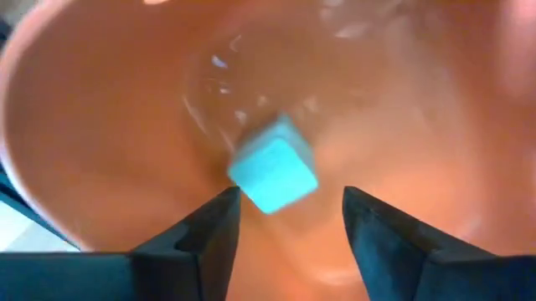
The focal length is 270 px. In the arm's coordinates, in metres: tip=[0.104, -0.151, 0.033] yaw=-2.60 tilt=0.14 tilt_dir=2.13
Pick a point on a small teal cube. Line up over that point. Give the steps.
Small teal cube: at (274, 172)
Spot straight below the gripper: (292, 179)
Gap right in the picture: about -0.008 m
Gap up in the picture: about 0.004 m
Picture right, in the arm's axes = (cos(yaw), sin(yaw)) = (cos(-2.60), sin(-2.60)) = (-0.857, -0.516)
Picture up, in the arm's axes = (-sin(yaw), cos(yaw)) = (0.516, -0.857)
Move = gap right * picture right + gap up * picture up = -0.008 * (-0.857, -0.516) + 0.004 * (0.516, -0.857) = (0.009, 0.001) m
Goal = tip + move = (0.104, -0.151) + (0.009, 0.001) = (0.113, -0.150) m
Distance to move = sqrt(0.009^2 + 0.001^2) = 0.009 m
Lined up already (within 0.02 m)? 0.009 < 0.02, so yes
